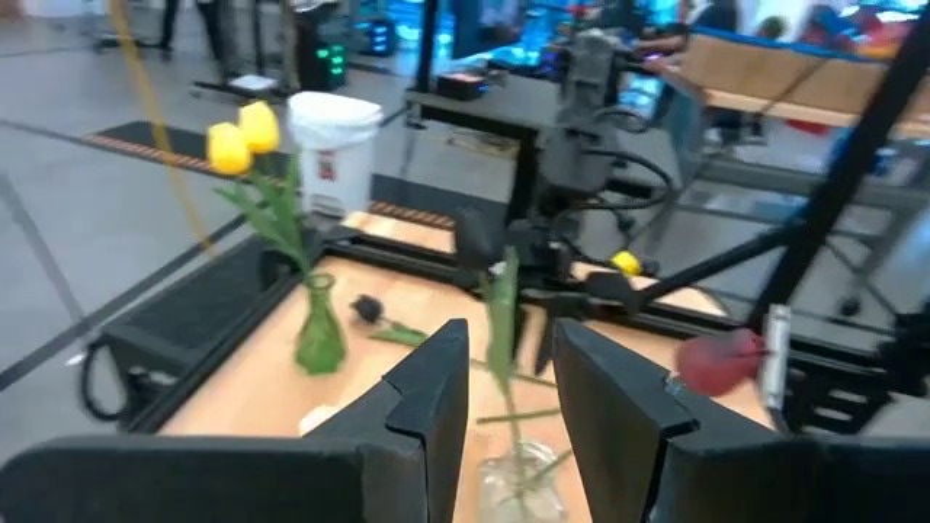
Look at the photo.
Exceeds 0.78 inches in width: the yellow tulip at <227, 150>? Yes
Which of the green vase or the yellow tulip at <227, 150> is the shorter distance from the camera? The yellow tulip
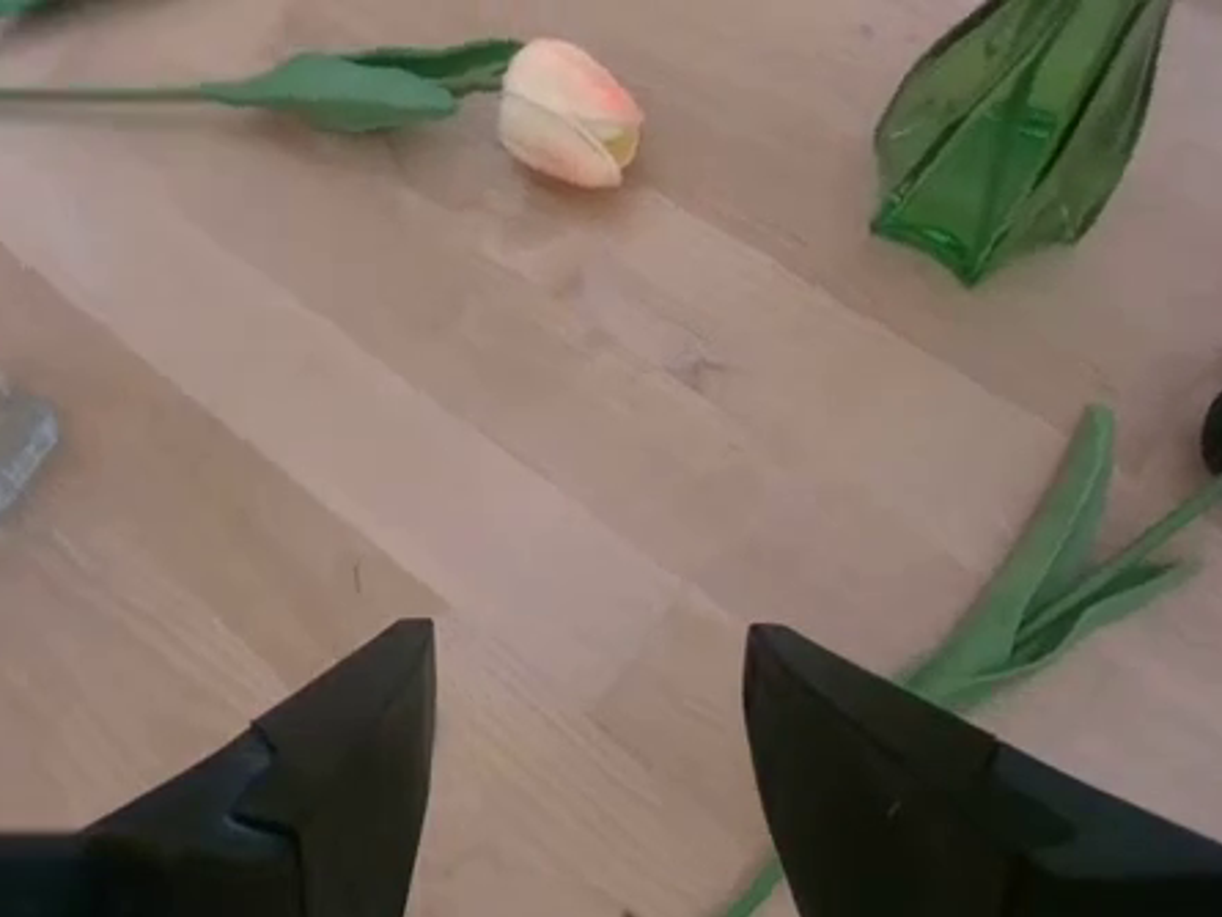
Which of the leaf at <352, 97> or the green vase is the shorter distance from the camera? The green vase
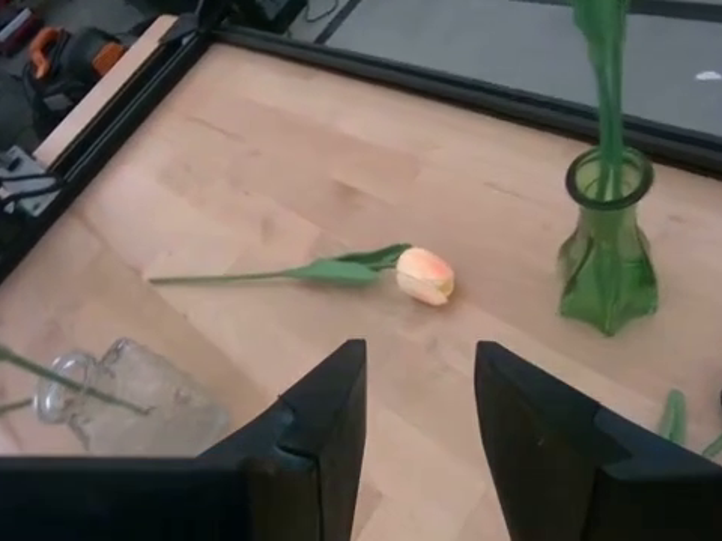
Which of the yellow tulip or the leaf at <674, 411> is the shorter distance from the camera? The leaf
